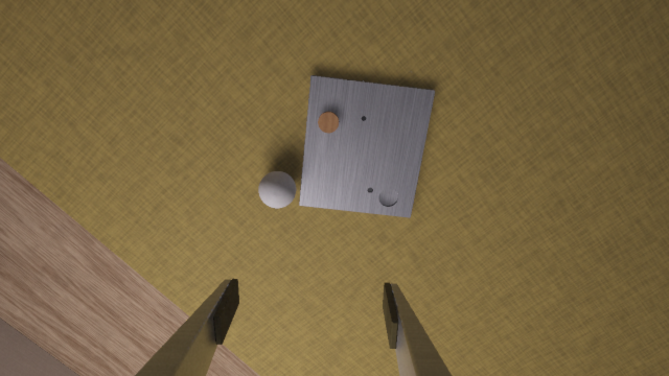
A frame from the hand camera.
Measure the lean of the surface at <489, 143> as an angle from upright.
90°
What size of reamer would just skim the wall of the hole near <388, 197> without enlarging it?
2.3 centimetres
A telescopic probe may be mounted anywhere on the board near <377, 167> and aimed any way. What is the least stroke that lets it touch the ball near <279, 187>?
0.7 centimetres
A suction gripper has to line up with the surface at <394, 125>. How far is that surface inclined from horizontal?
0°
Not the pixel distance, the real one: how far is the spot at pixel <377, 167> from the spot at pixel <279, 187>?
11.5 centimetres
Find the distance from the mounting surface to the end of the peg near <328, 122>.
0.7 centimetres
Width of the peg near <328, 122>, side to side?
2.3 centimetres
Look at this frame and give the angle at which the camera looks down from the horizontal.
71°
